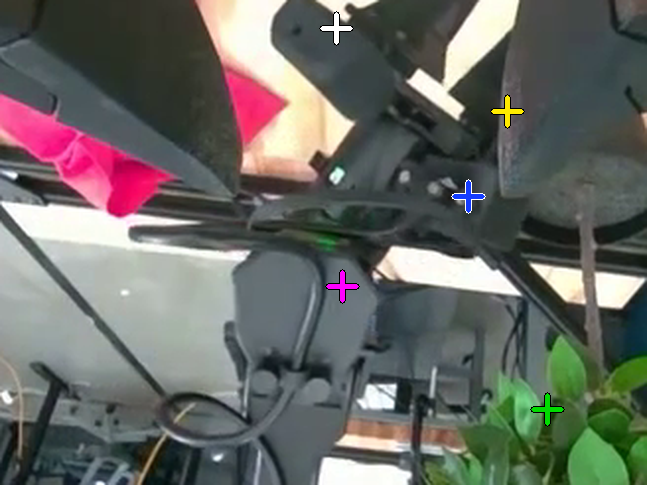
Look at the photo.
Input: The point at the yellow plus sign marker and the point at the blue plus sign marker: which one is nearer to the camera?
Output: The point at the yellow plus sign marker is closer to the camera.
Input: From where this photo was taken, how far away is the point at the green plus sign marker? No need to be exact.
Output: 30 cm or so.
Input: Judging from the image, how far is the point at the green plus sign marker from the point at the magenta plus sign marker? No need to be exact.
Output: roughly 12 cm
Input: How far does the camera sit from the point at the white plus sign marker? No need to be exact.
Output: Somewhere near 28 cm.
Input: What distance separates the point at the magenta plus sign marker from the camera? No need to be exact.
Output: Around 28 cm.
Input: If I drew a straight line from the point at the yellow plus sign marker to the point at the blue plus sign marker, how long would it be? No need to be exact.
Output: Best guess: 18 cm.
